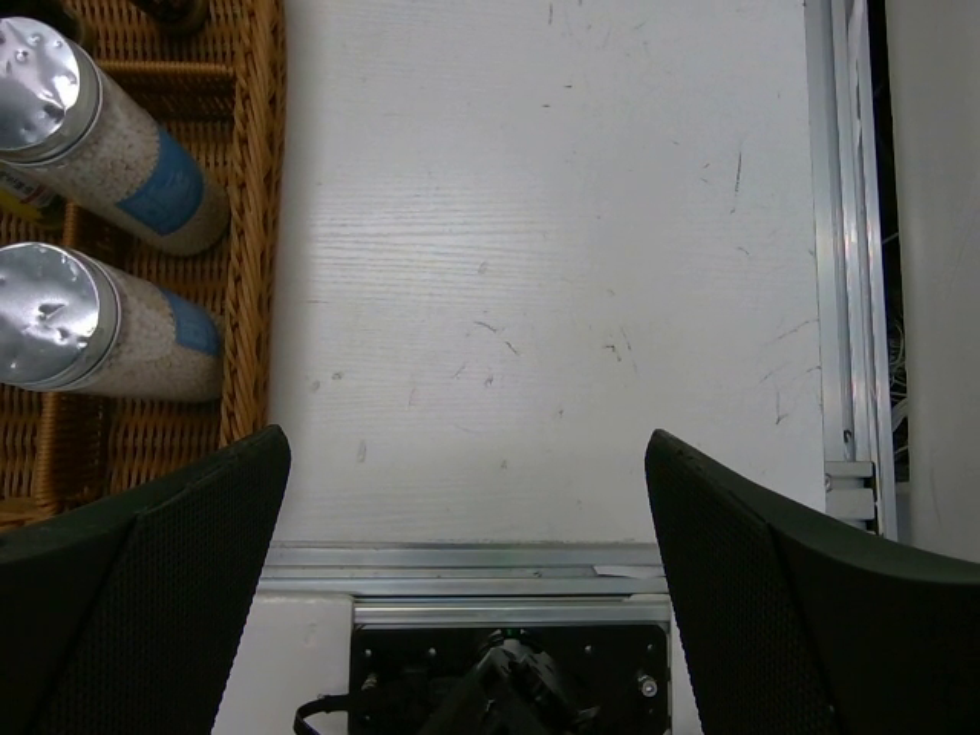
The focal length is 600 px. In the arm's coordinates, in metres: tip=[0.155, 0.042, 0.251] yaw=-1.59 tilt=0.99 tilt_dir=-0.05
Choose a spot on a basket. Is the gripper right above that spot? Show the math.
Basket: pixel (72, 450)
Spot straight below the gripper: (464, 438)
Error right in the image: about -0.223 m
Error up in the image: about -0.009 m
Image right, in the arm's axes = (cos(yaw), sin(yaw)) = (cos(-1.59), sin(-1.59)) = (-0.019, -1.000)
Image up, in the arm's axes = (-sin(yaw), cos(yaw)) = (1.000, -0.019)
Move = error right * image right + error up * image up = -0.223 * (-0.019, -1.000) + (-0.009) * (1.000, -0.019) = (-0.005, 0.223) m
New position = tip + move = (0.155, 0.042) + (-0.005, 0.223) = (0.150, 0.265) m
Distance to move = sqrt((-0.005)^2 + 0.223^2) = 0.223 m
Lined up (within 0.02 m)? 0.223 >= 0.02, so no
